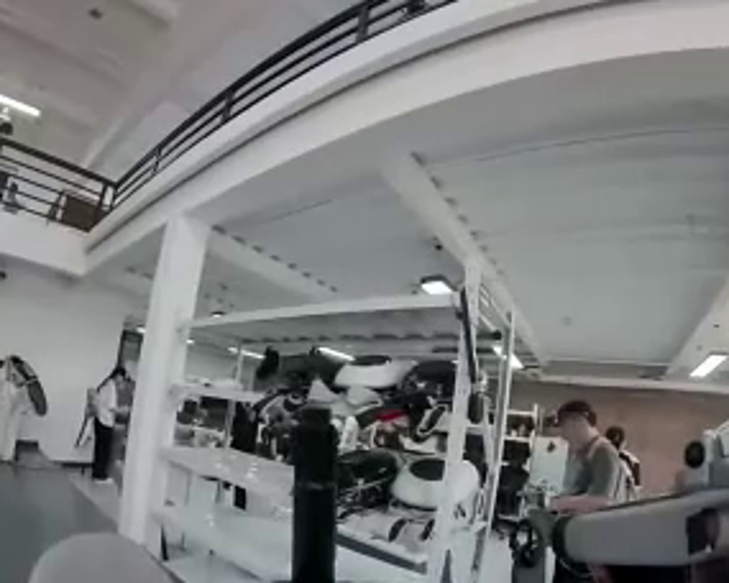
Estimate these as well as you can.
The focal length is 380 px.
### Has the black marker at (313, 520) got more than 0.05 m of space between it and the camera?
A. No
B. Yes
B.

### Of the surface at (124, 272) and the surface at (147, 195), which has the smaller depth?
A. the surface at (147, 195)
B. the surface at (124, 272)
A.

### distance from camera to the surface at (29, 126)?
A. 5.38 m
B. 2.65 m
A.

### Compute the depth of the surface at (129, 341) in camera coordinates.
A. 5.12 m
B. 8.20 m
A.

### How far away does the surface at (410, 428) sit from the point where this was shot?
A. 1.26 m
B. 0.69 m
A.

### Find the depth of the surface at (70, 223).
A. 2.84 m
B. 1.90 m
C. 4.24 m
C.

